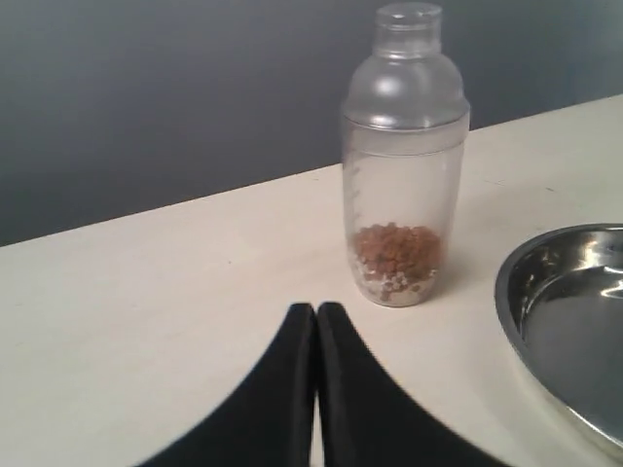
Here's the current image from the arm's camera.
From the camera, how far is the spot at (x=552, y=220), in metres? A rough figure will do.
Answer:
0.48
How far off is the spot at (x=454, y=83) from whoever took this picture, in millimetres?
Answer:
296
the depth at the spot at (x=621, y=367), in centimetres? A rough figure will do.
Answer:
31
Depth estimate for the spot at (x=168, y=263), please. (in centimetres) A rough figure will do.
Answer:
44
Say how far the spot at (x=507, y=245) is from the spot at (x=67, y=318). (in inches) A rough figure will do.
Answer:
15
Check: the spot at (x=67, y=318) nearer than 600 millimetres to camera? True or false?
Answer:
true
